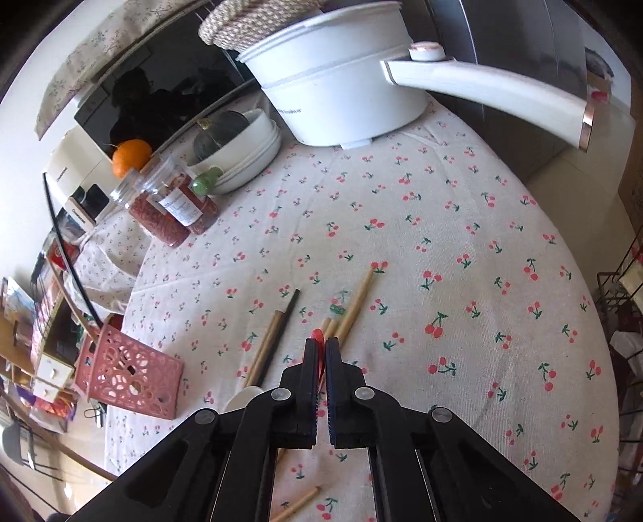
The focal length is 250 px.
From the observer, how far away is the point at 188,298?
0.270m

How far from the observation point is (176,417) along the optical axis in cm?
19.0

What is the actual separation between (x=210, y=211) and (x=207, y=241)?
49 mm

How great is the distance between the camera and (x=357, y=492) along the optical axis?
110mm

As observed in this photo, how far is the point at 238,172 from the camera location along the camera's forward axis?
31.1cm

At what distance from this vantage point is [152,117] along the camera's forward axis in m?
0.336

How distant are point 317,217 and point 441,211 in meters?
0.121

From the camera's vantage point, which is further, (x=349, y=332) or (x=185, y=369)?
(x=185, y=369)

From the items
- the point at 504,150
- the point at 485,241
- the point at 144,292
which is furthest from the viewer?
the point at 504,150

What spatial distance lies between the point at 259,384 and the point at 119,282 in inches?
25.78

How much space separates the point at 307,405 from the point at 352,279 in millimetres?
129

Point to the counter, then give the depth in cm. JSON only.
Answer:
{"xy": [442, 241], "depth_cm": 17.6}

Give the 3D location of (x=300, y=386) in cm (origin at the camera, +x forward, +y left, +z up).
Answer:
(8.6, 0.8, -3.9)

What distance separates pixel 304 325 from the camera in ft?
0.623

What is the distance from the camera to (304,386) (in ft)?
0.281

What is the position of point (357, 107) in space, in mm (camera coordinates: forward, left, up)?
(229, -39, 200)

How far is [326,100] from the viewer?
0.224 metres

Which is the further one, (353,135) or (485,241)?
(353,135)
